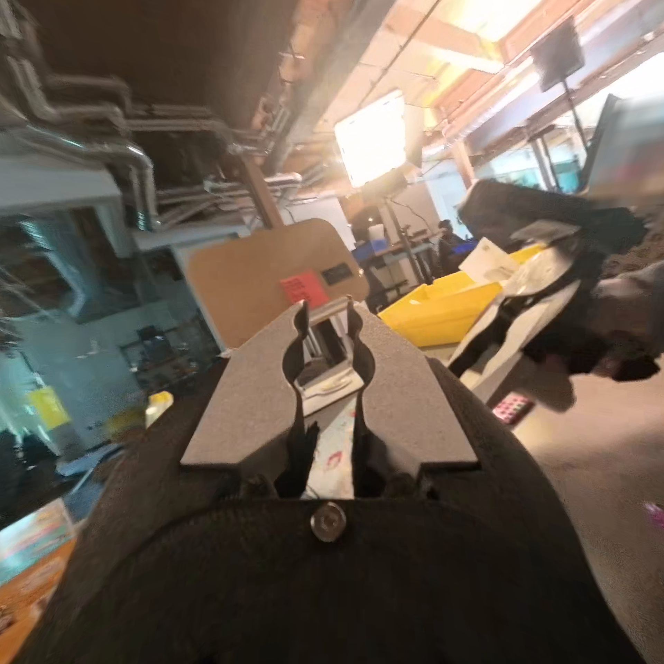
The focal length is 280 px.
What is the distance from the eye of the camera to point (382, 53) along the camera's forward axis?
320.3 cm

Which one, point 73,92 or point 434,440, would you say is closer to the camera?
point 434,440

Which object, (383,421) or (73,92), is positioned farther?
(73,92)

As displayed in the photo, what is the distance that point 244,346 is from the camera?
0.328 feet

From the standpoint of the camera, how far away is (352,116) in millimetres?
786

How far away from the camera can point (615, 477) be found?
18.0 cm

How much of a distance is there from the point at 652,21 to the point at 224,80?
5.563 metres

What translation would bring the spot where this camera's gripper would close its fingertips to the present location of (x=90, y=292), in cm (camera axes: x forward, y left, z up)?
(422.7, 379.2, 61.3)

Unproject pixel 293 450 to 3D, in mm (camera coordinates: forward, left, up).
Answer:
(72, 10, -30)

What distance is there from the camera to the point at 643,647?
0.112m

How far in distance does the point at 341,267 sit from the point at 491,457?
599 millimetres

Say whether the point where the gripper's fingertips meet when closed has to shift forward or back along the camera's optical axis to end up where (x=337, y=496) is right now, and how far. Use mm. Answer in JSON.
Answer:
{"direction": "forward", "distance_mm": 118}

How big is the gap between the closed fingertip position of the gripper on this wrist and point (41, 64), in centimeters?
307.2

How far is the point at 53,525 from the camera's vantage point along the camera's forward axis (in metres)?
0.337

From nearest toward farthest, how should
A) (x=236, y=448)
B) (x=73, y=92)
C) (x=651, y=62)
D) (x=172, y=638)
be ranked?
(x=172, y=638)
(x=236, y=448)
(x=73, y=92)
(x=651, y=62)

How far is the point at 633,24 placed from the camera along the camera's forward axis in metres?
3.743

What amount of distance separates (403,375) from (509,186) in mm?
194

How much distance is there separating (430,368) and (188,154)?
152.57 inches

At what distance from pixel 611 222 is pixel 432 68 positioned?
5880mm

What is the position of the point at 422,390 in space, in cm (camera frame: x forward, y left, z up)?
(8.3, -2.7, -1.8)

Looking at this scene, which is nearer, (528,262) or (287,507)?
(287,507)

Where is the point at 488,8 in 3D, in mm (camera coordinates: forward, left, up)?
(3612, -2024, 4194)

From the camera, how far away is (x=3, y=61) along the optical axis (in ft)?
5.469

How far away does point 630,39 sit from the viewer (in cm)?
383.1

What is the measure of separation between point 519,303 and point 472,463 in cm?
21.7

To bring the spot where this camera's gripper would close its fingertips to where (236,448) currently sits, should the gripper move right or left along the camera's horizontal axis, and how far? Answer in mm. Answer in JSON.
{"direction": "left", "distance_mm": 23}

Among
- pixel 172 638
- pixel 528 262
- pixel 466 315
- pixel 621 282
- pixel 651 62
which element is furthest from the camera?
pixel 651 62
